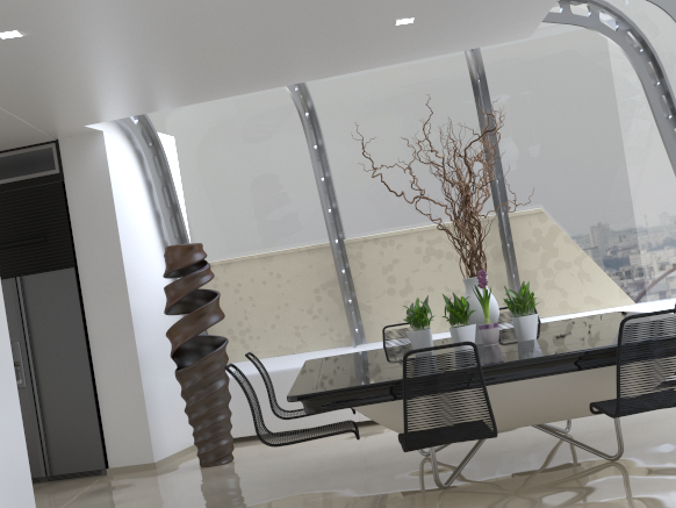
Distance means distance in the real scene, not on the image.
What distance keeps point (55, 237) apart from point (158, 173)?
1.26m

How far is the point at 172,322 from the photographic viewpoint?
962 centimetres

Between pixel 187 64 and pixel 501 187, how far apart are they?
133 inches

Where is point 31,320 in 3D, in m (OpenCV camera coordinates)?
(-2.64, 0.58, 9.04)

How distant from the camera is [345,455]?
7846 millimetres

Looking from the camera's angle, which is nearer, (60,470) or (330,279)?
(60,470)

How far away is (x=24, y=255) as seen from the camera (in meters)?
9.08

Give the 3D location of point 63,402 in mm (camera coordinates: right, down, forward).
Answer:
(-2361, 1283, 8965)

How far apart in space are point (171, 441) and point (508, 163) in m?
3.88

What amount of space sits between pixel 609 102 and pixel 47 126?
470cm

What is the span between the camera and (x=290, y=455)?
27.3 feet

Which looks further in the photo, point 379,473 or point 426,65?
point 426,65

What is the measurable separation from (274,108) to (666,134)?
3435 millimetres

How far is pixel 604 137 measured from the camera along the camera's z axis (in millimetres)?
8965

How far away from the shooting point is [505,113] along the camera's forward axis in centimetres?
907

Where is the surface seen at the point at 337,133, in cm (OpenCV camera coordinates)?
(0, -109, 941)

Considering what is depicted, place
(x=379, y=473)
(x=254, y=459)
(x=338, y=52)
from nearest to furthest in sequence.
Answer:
(x=379, y=473), (x=338, y=52), (x=254, y=459)

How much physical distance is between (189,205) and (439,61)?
9.03ft

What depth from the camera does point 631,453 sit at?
607cm

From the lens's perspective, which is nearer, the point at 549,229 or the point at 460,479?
the point at 460,479

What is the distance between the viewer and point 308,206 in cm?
965

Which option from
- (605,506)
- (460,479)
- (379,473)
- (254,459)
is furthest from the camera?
(254,459)

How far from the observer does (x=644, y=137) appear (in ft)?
29.2
